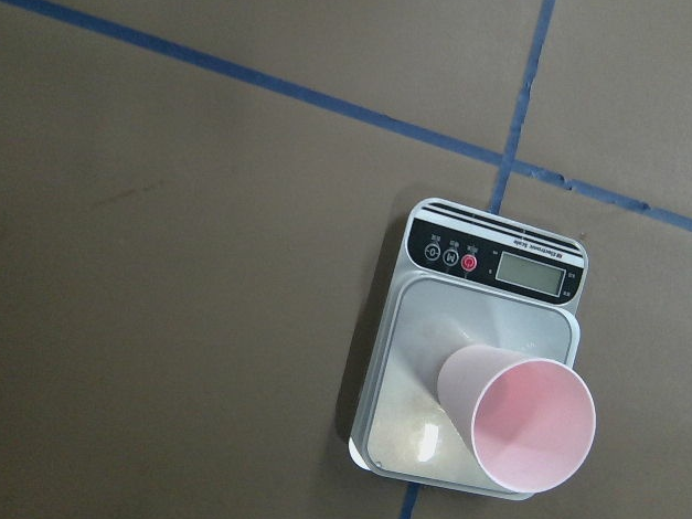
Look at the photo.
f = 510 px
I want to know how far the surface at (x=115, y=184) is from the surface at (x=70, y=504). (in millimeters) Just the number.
223
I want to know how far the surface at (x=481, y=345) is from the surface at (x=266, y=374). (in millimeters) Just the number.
151
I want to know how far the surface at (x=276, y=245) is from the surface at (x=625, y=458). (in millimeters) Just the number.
331
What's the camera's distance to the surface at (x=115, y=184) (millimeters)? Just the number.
339
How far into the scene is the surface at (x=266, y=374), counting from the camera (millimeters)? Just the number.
366
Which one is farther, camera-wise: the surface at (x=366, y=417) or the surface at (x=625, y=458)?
surface at (x=625, y=458)
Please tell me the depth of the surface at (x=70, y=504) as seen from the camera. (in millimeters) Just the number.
353
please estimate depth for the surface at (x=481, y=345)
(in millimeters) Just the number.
346
